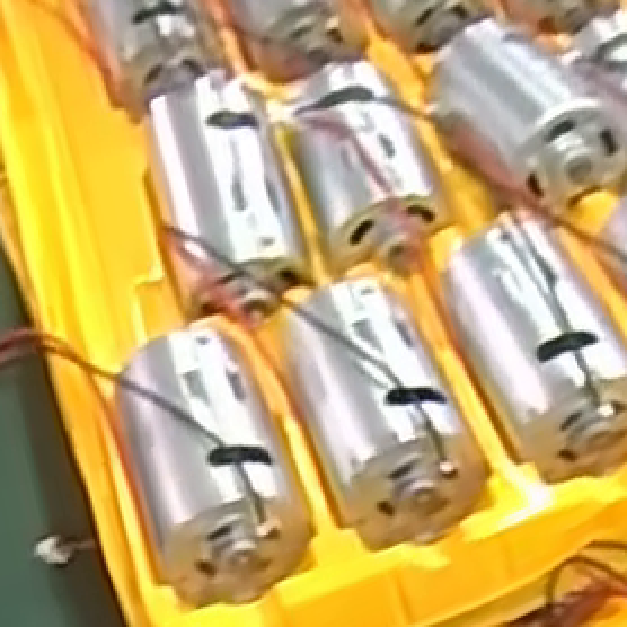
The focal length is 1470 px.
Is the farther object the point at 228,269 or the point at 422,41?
the point at 422,41

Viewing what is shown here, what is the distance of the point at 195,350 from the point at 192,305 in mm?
37

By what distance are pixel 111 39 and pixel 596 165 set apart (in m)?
0.156

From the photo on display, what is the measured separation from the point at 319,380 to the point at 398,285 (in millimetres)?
52

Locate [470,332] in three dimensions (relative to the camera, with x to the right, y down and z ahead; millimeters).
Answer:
(37, 5, 351)

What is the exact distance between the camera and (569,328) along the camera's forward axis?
33.2 centimetres

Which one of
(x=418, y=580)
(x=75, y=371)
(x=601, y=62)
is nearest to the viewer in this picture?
(x=418, y=580)

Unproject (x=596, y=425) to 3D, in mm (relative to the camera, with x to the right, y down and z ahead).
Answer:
(64, 25, 328)

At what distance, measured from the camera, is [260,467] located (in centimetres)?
32.3

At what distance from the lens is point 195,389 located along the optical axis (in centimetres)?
34.5

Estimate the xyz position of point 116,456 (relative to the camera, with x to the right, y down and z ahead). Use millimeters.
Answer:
(-48, 35, 362)

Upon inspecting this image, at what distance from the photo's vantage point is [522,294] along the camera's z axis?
34.3 centimetres

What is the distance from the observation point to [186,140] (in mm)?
396

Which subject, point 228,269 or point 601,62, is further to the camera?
point 601,62

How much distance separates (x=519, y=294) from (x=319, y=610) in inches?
3.42

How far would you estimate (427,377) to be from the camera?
33.9 cm

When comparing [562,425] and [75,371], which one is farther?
[75,371]

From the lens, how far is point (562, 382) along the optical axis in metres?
0.323

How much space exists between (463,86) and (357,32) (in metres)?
0.047

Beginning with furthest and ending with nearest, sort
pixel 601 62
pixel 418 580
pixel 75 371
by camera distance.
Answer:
1. pixel 601 62
2. pixel 75 371
3. pixel 418 580

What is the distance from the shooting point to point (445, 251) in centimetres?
37.2

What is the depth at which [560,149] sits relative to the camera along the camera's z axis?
380 millimetres

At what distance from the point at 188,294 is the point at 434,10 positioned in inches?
4.94
